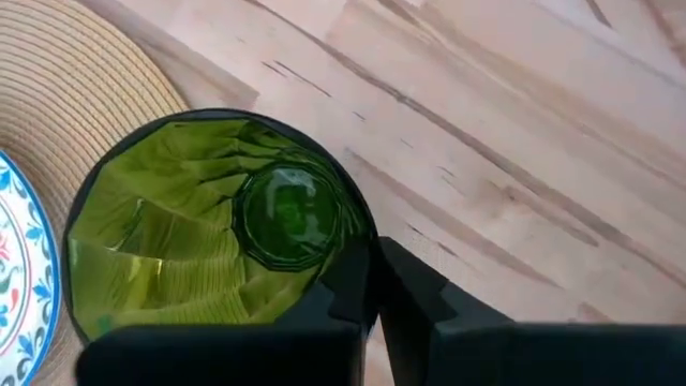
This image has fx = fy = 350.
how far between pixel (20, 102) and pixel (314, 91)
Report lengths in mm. 180 mm
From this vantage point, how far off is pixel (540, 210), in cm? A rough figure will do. 19 cm
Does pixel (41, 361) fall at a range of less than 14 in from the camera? Yes
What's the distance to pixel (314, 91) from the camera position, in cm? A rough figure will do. 20 cm
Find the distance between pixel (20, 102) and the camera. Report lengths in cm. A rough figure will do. 21 cm
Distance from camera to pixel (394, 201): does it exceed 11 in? No
